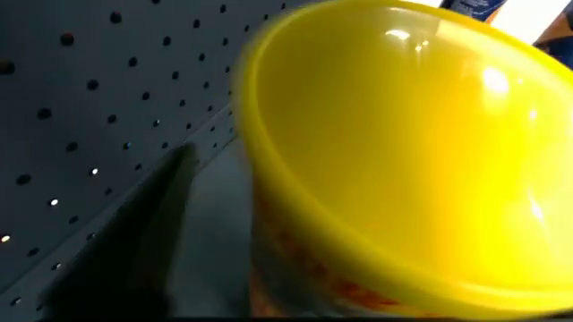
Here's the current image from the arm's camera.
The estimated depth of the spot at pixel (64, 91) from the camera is 149 mm.
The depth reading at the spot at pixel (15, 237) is 165 mm.
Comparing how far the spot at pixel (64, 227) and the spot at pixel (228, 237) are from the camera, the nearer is the spot at pixel (64, 227).
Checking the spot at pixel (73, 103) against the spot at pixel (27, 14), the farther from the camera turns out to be the spot at pixel (73, 103).
